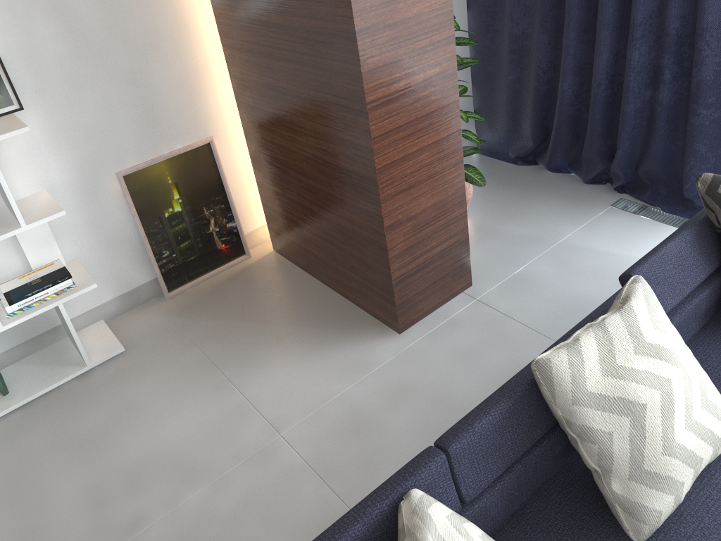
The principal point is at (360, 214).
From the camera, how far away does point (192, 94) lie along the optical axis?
2.98 m

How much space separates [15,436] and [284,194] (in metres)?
1.50

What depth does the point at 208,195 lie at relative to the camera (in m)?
3.16

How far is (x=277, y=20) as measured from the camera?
239 centimetres

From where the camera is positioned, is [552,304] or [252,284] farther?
[252,284]

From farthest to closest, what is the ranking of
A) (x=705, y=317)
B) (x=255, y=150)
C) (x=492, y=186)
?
(x=492, y=186) > (x=255, y=150) > (x=705, y=317)

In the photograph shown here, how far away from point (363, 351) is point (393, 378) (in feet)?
0.68

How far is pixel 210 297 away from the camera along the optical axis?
3110 millimetres

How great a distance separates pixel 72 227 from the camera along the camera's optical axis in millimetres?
2820

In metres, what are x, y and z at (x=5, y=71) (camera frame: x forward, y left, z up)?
(2.44, 1.39, 0.56)

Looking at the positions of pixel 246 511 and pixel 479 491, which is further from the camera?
pixel 246 511

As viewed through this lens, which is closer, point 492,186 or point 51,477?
point 51,477

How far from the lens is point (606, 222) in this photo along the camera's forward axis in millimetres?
3186

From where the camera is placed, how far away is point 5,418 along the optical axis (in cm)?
257

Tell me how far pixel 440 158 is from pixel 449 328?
0.73 meters

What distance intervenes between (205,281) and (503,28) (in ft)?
7.28

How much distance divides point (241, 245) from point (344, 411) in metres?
1.30

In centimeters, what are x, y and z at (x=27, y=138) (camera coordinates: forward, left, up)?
(259, 139, 32)

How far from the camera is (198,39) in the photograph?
2.92m

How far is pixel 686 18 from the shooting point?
2.85 meters

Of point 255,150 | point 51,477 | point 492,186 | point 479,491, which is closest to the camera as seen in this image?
point 479,491

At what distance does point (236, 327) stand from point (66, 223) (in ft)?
2.93

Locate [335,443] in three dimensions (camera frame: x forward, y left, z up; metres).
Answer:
(2.21, 0.09, -0.81)
